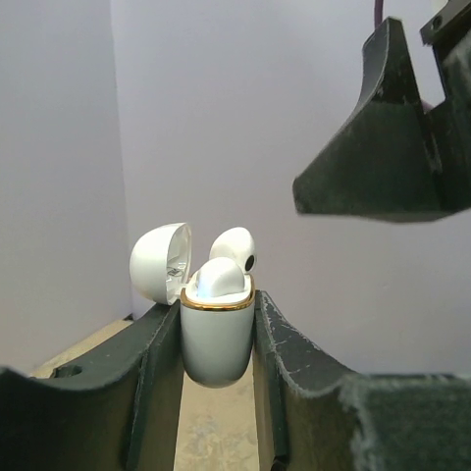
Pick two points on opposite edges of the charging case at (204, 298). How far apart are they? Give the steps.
Physical span ≈ 5.0 cm
Endpoints: (160, 227), (246, 367)
Span in pixels = √((246 − 160)² + (367 − 227)²) = 164 px
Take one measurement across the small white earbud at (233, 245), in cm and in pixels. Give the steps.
Physical span ≈ 1.6 cm
Endpoints: (216, 238), (255, 255)
Span in pixels = √((255 − 216)² + (255 − 238)²) = 43 px
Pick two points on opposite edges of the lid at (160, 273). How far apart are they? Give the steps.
Physical span ≈ 2.3 cm
Endpoints: (160, 227), (160, 302)
Span in pixels = 302 − 227 = 75 px
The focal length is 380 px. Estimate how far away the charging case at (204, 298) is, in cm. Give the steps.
Depth = focal length × physical span / span in pixels = 380 × 5.0 / 164 = 11.6 cm
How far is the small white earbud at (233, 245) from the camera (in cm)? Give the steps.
Depth = focal length × physical span / span in pixels = 380 × 1.6 / 43 = 14.1 cm
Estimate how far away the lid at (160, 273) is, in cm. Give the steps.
Depth = focal length × physical span / span in pixels = 380 × 2.3 / 75 = 11.7 cm
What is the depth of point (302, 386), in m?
0.064
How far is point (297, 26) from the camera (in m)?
0.605
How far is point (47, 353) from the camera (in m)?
0.724
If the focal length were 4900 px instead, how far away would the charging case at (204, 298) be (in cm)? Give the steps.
Depth = focal length × physical span / span in pixels = 4900 × 5.0 / 164 = 149.4 cm
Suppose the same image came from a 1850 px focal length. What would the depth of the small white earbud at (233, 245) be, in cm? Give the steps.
Depth = focal length × physical span / span in pixels = 1850 × 1.6 / 43 = 68.8 cm
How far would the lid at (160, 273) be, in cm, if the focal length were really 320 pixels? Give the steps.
Depth = focal length × physical span / span in pixels = 320 × 2.3 / 75 = 9.8 cm
